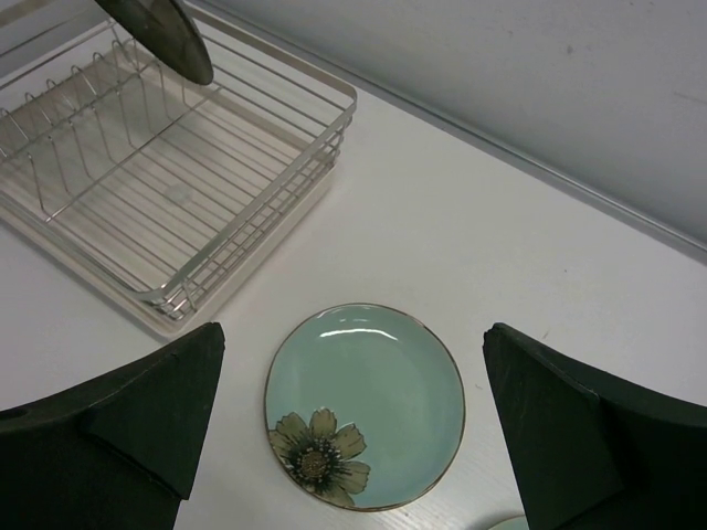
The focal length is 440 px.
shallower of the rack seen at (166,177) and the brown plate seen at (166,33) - The brown plate
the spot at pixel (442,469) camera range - 40 cm
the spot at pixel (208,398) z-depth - 13 cm
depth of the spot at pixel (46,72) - 55 cm
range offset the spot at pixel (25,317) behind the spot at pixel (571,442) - 36 cm
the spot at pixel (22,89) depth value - 53 cm
